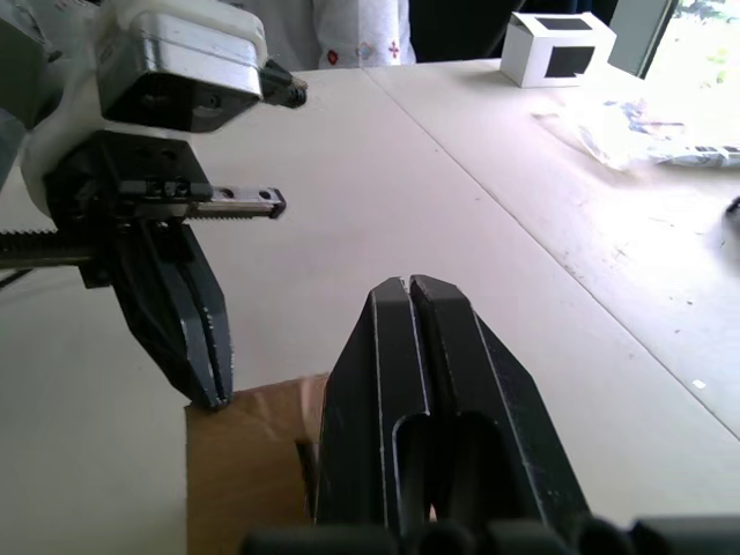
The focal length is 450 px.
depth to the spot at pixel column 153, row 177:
14.6 centimetres.
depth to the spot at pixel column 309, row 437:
12.0 centimetres.
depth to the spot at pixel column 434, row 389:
6.5 centimetres.
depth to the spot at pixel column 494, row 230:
32.6 centimetres.
